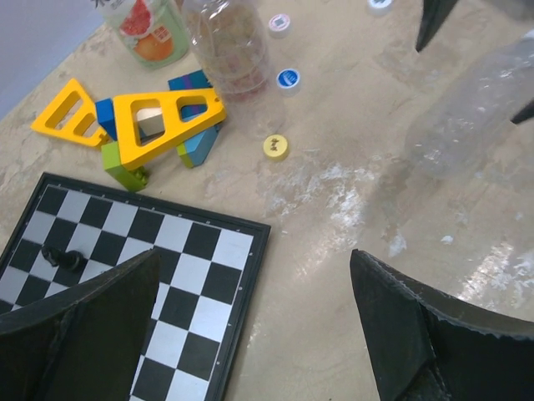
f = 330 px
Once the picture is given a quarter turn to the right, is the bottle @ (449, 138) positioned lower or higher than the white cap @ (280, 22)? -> lower
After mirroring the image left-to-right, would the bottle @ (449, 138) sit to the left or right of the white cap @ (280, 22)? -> left
